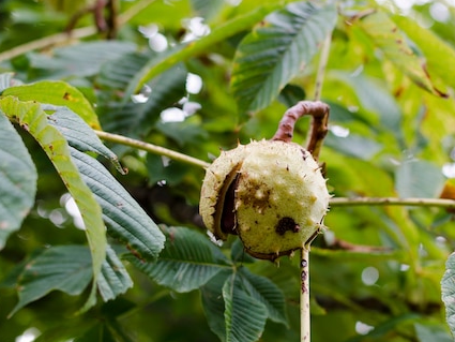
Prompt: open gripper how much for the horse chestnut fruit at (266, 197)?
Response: 0.052 metres

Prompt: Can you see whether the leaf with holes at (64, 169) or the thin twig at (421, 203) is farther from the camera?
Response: the thin twig

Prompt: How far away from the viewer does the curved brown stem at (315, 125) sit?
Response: 0.442 metres

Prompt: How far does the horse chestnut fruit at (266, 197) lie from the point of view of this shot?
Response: 0.391 metres

